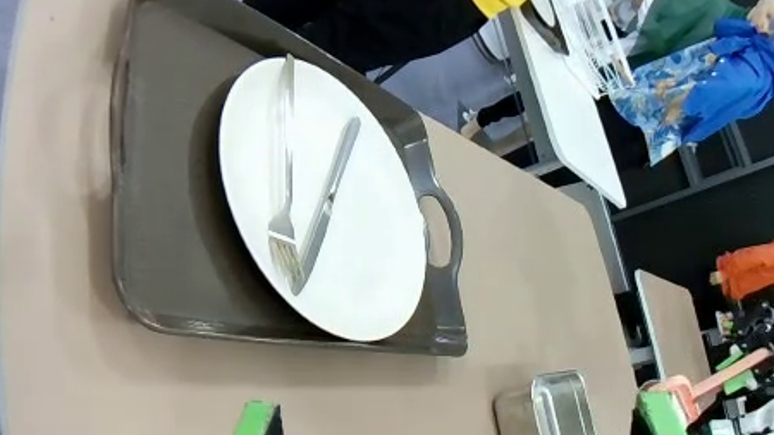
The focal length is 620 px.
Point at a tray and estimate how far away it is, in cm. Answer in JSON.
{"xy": [188, 281], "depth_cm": 38.5}
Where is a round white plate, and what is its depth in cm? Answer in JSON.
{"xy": [360, 294], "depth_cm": 51.9}
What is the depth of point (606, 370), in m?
1.083
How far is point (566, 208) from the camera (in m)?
1.198
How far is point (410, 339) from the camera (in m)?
0.584
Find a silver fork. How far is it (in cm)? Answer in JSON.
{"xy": [281, 229], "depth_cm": 46.2}
